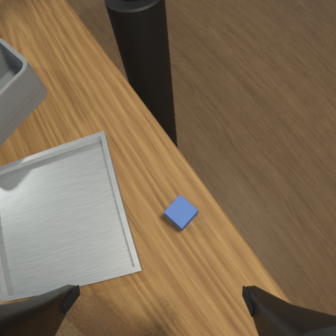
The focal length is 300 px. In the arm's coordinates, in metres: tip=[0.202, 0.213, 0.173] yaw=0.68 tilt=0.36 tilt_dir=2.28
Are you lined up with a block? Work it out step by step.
Block: pixel (180, 212)
Spot straight below the gripper: (175, 275)
Offset right in the image ≈ 0.006 m
Offset up in the image ≈ 0.060 m
Image right, in the arm's axes = (cos(yaw), sin(yaw)) = (cos(0.68), sin(0.68)) = (0.778, 0.629)
Image up, in the arm's axes = (-sin(yaw), cos(yaw)) = (-0.629, 0.778)
Move = offset right * image right + offset up * image up = 0.006 * (0.778, 0.629) + 0.060 * (-0.629, 0.778) = (-0.033, 0.050) m
Goal = tip + move = (0.202, 0.213) + (-0.033, 0.050) = (0.169, 0.263) m
Distance to move = sqrt((-0.033)^2 + 0.050^2) = 0.060 m
Lined up (within 0.02 m)? 0.060 >= 0.02, so no
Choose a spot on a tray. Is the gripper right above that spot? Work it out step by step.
Tray: pixel (58, 220)
Spot straight below the gripper: (175, 275)
Offset right in the image ≈ -0.123 m
Offset up in the image ≈ 0.053 m
Image right, in the arm's axes = (cos(yaw), sin(yaw)) = (cos(0.68), sin(0.68)) = (0.778, 0.629)
Image up, in the arm's axes = (-sin(yaw), cos(yaw)) = (-0.629, 0.778)
Move = offset right * image right + offset up * image up = -0.123 * (0.778, 0.629) + 0.053 * (-0.629, 0.778) = (-0.129, -0.036) m
Goal = tip + move = (0.202, 0.213) + (-0.129, -0.036) = (0.073, 0.177) m
Distance to move = sqrt((-0.129)^2 + (-0.036)^2) = 0.134 m
Lined up (within 0.02 m)? 0.134 >= 0.02, so no
